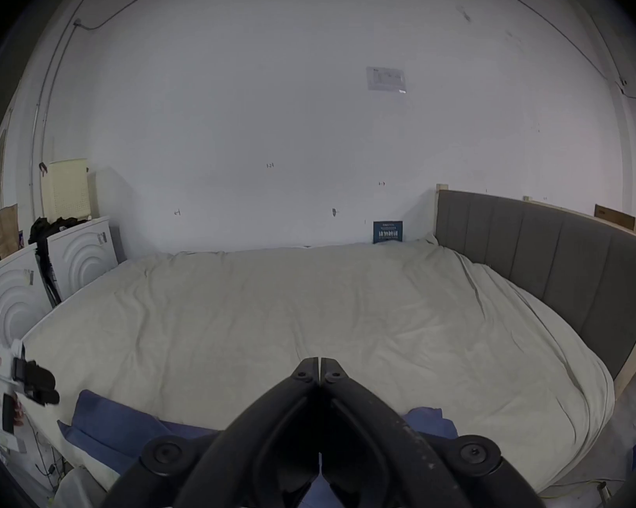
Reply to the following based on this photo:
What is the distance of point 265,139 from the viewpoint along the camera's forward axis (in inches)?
43.70

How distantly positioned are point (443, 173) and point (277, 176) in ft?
3.204

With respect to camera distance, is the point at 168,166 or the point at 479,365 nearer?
the point at 479,365

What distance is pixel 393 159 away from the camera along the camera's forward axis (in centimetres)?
113.1

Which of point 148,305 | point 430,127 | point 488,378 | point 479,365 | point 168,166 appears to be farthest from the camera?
point 168,166

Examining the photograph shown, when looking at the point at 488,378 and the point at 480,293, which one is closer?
the point at 488,378

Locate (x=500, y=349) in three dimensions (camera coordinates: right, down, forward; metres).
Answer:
(0.400, 0.206, 0.346)

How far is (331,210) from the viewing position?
1224mm

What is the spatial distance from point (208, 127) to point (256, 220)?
0.647 metres

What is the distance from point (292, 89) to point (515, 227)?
4.058ft

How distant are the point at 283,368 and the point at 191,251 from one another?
3.952 feet

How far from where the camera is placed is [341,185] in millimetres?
1184

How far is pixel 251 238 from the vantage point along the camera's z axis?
1.273 m

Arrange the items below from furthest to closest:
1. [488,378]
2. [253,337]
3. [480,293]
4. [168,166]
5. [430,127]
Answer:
[168,166], [430,127], [480,293], [253,337], [488,378]

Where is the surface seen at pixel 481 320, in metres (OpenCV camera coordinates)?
(0.415, 0.165, 0.446)

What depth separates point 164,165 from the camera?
3.729 ft

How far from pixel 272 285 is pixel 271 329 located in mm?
255

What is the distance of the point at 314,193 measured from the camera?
1.198m

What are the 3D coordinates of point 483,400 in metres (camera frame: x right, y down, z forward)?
(0.285, 0.250, 0.254)

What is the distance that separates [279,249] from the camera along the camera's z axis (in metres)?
1.195

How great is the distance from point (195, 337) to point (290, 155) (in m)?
1.009

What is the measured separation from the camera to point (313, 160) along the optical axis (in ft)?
3.755

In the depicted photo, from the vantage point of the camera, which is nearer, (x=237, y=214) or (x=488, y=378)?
(x=488, y=378)
